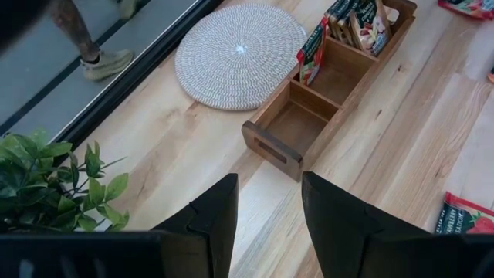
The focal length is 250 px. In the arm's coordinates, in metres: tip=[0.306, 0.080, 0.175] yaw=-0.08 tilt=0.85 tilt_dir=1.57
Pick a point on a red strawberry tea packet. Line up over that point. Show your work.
Red strawberry tea packet: pixel (467, 218)
Going straight down, the gripper lands at: (273, 239)
Error right in the image ≈ 0.192 m
Error up in the image ≈ 0.015 m
Image right, in the arm's axes = (cos(yaw), sin(yaw)) = (cos(-0.08), sin(-0.08)) = (0.997, -0.080)
Image up, in the arm's axes = (-sin(yaw), cos(yaw)) = (0.080, 0.997)
Move = error right × image right + error up × image up = 0.192 × (0.997, -0.080) + 0.015 × (0.080, 0.997) = (0.193, 0.000) m
Goal = tip + move = (0.306, 0.080) + (0.193, 0.000) = (0.499, 0.080) m
Length of the move = √(0.193² + 0.000²) = 0.193 m
Lined up to begin with (within 0.02 m)? 0.193 ≥ 0.02, so no
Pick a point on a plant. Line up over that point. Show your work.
Plant: pixel (47, 204)
Going straight down, the gripper lands at: (273, 239)
Error right in the image ≈ -0.191 m
Error up in the image ≈ 0.019 m
Image right, in the arm's axes = (cos(yaw), sin(yaw)) = (cos(-0.08), sin(-0.08)) = (0.997, -0.080)
Image up, in the arm's axes = (-sin(yaw), cos(yaw)) = (0.080, 0.997)
Move = error right × image right + error up × image up = -0.191 × (0.997, -0.080) + 0.019 × (0.080, 0.997) = (-0.189, 0.034) m
Goal = tip + move = (0.306, 0.080) + (-0.189, 0.034) = (0.117, 0.114) m
Length of the move = √((-0.189)² + 0.034²) = 0.192 m
Lined up to begin with (within 0.02 m)? 0.192 ≥ 0.02, so no
